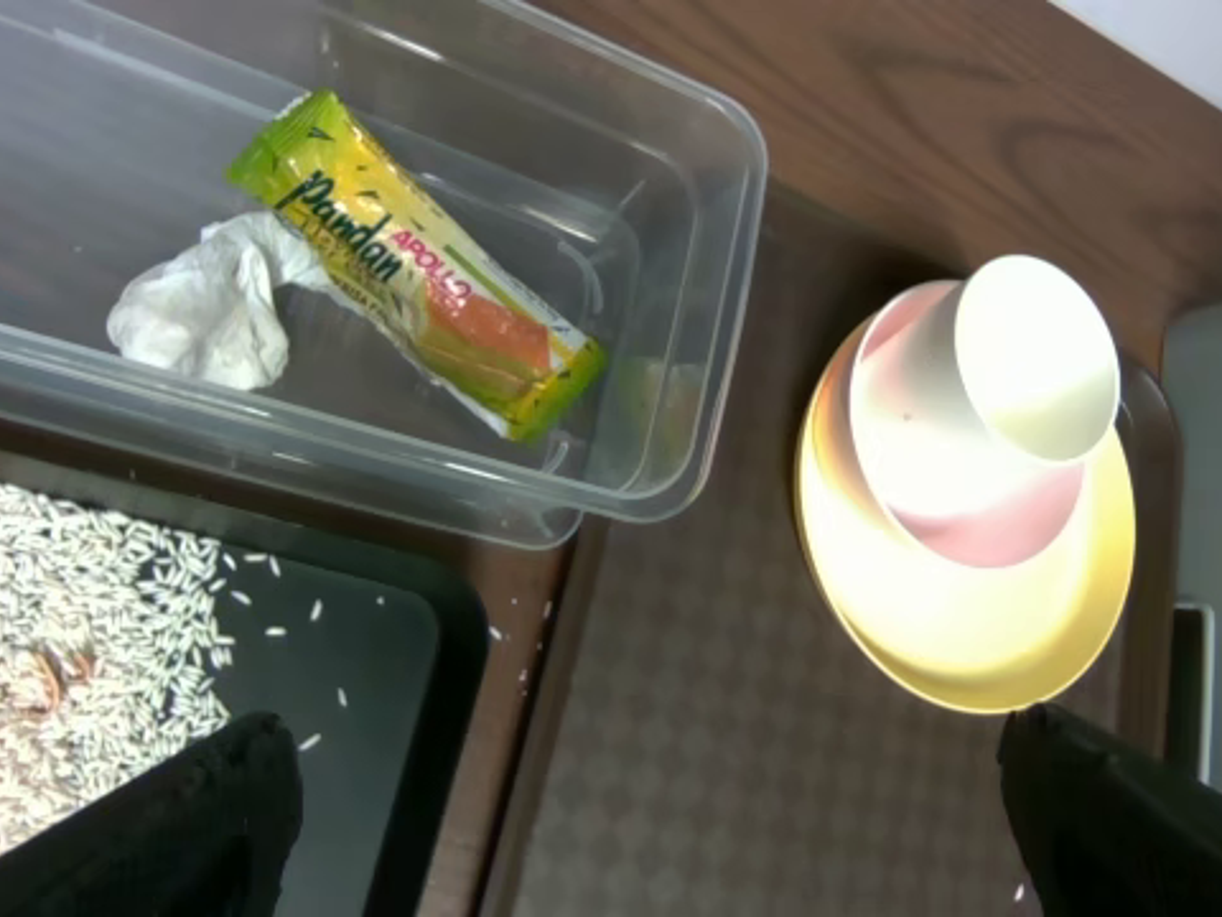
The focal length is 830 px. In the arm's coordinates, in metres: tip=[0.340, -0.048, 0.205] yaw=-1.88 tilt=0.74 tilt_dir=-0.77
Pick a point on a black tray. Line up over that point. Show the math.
Black tray: pixel (393, 648)
Going straight down, the gripper lands at: (410, 662)
Offset right in the image ≈ -0.006 m
Offset up in the image ≈ 0.004 m
Image right, in the arm's axes = (cos(yaw), sin(yaw)) = (cos(-1.88), sin(-1.88)) = (-0.304, -0.953)
Image up, in the arm's axes = (-sin(yaw), cos(yaw)) = (0.953, -0.304)
Move = offset right × image right + offset up × image up = -0.006 × (-0.304, -0.953) + 0.004 × (0.953, -0.304) = (0.006, 0.005) m
New position = tip + move = (0.340, -0.048) + (0.006, 0.005) = (0.346, -0.043) m
Distance to move = √(0.006² + 0.005²) = 0.008 m
Lined up already (within 0.02 m)? 0.008 < 0.02, so yes
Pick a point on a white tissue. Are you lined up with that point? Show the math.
White tissue: pixel (194, 327)
Going straight down, the gripper lands at: (410, 662)
Offset right in the image ≈ -0.074 m
Offset up in the image ≈ 0.099 m
Image right, in the arm's axes = (cos(yaw), sin(yaw)) = (cos(-1.88), sin(-1.88)) = (-0.304, -0.953)
Image up, in the arm's axes = (-sin(yaw), cos(yaw)) = (0.953, -0.304)
Move = offset right × image right + offset up × image up = -0.074 × (-0.304, -0.953) + 0.099 × (0.953, -0.304) = (0.117, 0.040) m
New position = tip + move = (0.340, -0.048) + (0.117, 0.040) = (0.457, -0.008) m
Distance to move = √(0.117² + 0.040²) = 0.124 m
Lined up (within 0.02 m)? 0.124 ≥ 0.02, so no
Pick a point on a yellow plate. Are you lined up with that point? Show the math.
Yellow plate: pixel (986, 638)
Going straight down, the gripper lands at: (410, 662)
Offset right in the image ≈ 0.252 m
Offset up in the image ≈ 0.010 m
Image right, in the arm's axes = (cos(yaw), sin(yaw)) = (cos(-1.88), sin(-1.88)) = (-0.304, -0.953)
Image up, in the arm's axes = (-sin(yaw), cos(yaw)) = (0.953, -0.304)
Move = offset right × image right + offset up × image up = 0.252 × (-0.304, -0.953) + 0.010 × (0.953, -0.304) = (-0.067, -0.243) m
New position = tip + move = (0.340, -0.048) + (-0.067, -0.243) = (0.273, -0.291) m
Distance to move = √((-0.067)² + (-0.243)²) = 0.252 m
Lined up (within 0.02 m)? 0.252 ≥ 0.02, so no
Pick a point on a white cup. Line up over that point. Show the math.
White cup: pixel (986, 370)
Going straight down, the gripper lands at: (410, 662)
Offset right in the image ≈ 0.183 m
Offset up in the image ≈ 0.105 m
Image right, in the arm's axes = (cos(yaw), sin(yaw)) = (cos(-1.88), sin(-1.88)) = (-0.304, -0.953)
Image up, in the arm's axes = (-sin(yaw), cos(yaw)) = (0.953, -0.304)
Move = offset right × image right + offset up × image up = 0.183 × (-0.304, -0.953) + 0.105 × (0.953, -0.304) = (0.044, -0.206) m
New position = tip + move = (0.340, -0.048) + (0.044, -0.206) = (0.384, -0.254) m
Distance to move = √(0.044² + (-0.206)²) = 0.211 m
Lined up already (within 0.02 m)? 0.211 ≥ 0.02, so no
